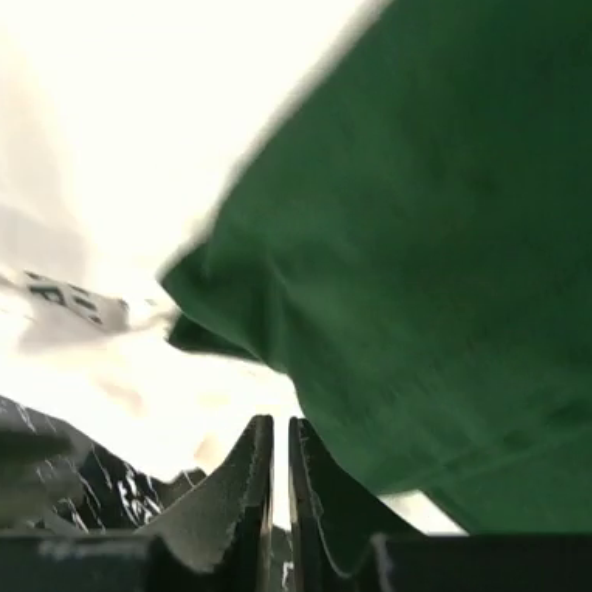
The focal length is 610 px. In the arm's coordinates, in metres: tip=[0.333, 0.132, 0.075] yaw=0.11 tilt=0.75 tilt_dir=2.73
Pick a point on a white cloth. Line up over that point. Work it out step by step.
White cloth: pixel (55, 124)
Going straight down, the gripper lands at: (378, 353)
Gap right in the image: about -0.166 m
Gap up in the image: about 0.047 m
Image right, in the arm's axes = (cos(yaw), sin(yaw)) = (cos(0.11), sin(0.11)) = (0.994, 0.110)
Image up, in the arm's axes = (-sin(yaw), cos(yaw)) = (-0.110, 0.994)
Move = gap right * image right + gap up * image up = -0.166 * (0.994, 0.110) + 0.047 * (-0.110, 0.994) = (-0.170, 0.028) m
Target = tip + move = (0.333, 0.132) + (-0.170, 0.028) = (0.163, 0.160) m
Length of the move = sqrt((-0.170)^2 + 0.028^2) = 0.172 m
Lined up already (within 0.02 m)? 0.172 >= 0.02, so no
